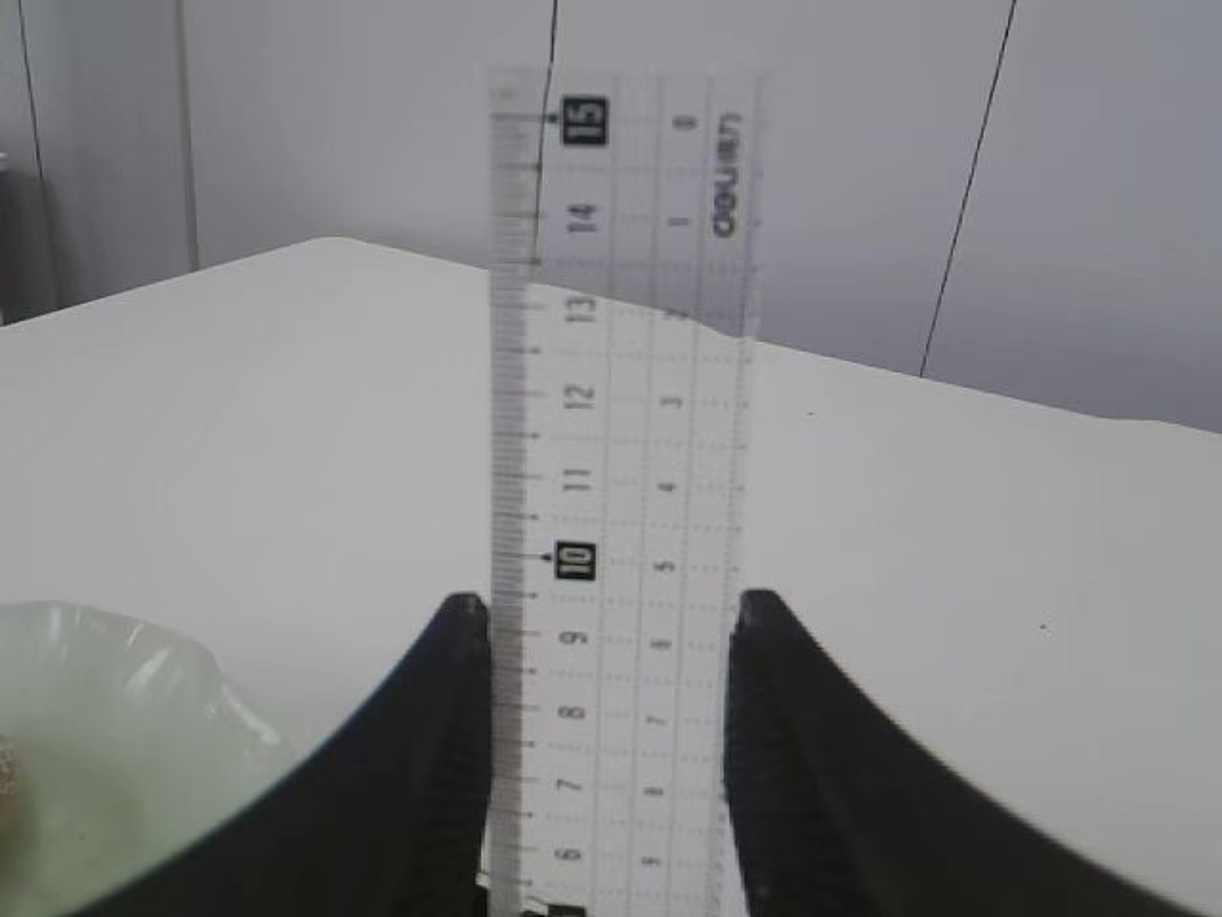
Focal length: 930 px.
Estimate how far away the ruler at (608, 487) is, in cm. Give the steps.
Real span ≈ 2.9 cm
Opposite edges: (494, 487), (742, 487)
Span in the image = 742 - 494 = 248 px
Distance = focal length · real span / span in the image = 930 · 2.9 / 248 = 10.9 cm
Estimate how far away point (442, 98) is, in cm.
96.2
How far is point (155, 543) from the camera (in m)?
0.47
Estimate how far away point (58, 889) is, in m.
0.29
